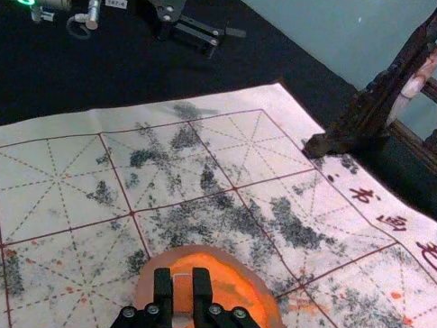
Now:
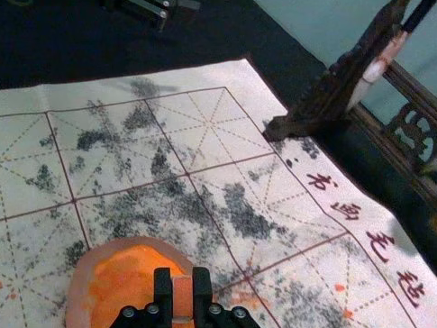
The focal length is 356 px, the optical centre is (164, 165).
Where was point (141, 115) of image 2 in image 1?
[186, 136]
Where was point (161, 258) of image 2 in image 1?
[220, 266]
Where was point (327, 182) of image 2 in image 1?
[370, 196]
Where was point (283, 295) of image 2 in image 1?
[340, 301]
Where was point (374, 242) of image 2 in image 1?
[425, 252]
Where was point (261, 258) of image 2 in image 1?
[314, 266]
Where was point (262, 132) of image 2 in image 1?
[302, 150]
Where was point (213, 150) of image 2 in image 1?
[257, 166]
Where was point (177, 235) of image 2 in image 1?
[230, 245]
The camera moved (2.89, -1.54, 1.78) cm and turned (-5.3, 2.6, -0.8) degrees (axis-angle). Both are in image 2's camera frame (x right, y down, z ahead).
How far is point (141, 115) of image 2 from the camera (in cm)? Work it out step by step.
In image 1: (186, 136)
Lens distortion: small
Without the rotation = (186, 136) rotated by (5.3, -2.6, 0.8) degrees = (171, 103)
Disparity in x = 171 − 141 = 30 px
Pixels from centre = 171 − 164 = 7 px
Depth = (focal length × move right − pixels from centre × move ahead) / disparity = (356 × 2.89 − 7 × 1.78) / 30 = (1028.84 − 12.46) / 30 = 1016.38 / 30 = 33.9 cm
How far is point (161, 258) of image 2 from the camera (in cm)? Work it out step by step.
In image 1: (220, 266)
Lens distortion: small
Without the rotation = (220, 266) rotated by (5.3, -2.6, 0.8) degrees = (201, 231)
Disparity in x = 201 − 161 = 40 px
Pixels from centre = 201 − 164 = 37 px
Depth = (focal length × move right − pixels from centre × move ahead) / disparity = (356 × 2.89 − 37 × 1.78) / 40 = (1028.84 − 65.86) / 40 = 962.98 / 40 = 24.1 cm
